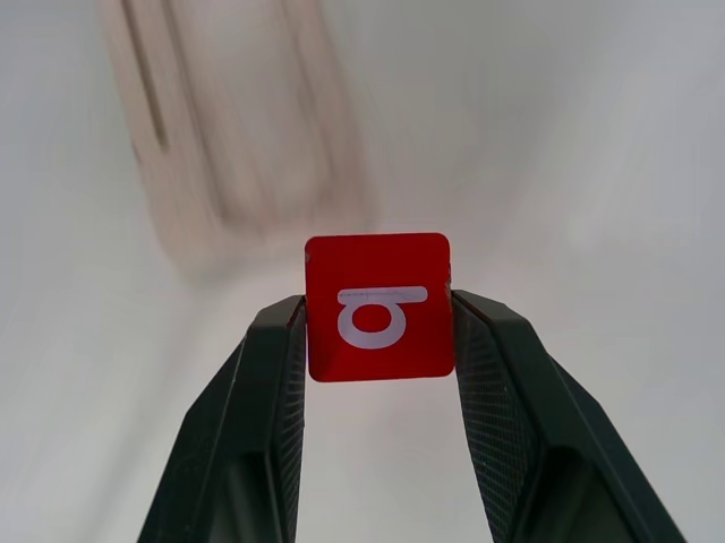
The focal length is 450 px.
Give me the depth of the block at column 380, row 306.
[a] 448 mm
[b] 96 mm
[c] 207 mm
b
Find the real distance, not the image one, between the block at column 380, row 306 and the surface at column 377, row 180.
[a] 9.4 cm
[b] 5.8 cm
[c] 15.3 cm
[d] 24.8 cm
b
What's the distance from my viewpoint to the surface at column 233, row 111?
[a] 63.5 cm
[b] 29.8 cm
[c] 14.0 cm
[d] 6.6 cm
c
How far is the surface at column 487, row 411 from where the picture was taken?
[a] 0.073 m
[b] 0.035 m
a
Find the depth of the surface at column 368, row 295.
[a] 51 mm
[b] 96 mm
b
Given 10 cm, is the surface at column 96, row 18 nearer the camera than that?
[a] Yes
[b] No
b
